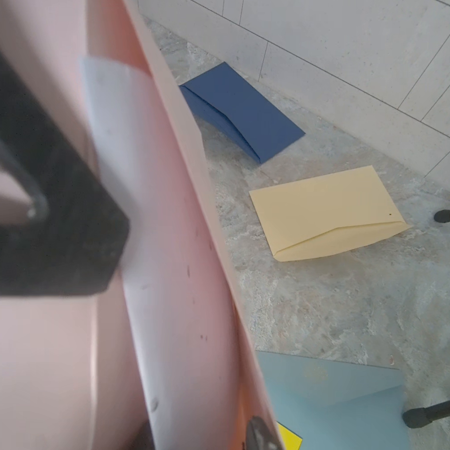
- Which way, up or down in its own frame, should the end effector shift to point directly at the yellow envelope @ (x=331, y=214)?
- Down.
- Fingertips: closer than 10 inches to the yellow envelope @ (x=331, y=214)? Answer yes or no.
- No.
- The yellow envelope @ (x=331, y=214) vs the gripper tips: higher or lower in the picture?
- Higher.
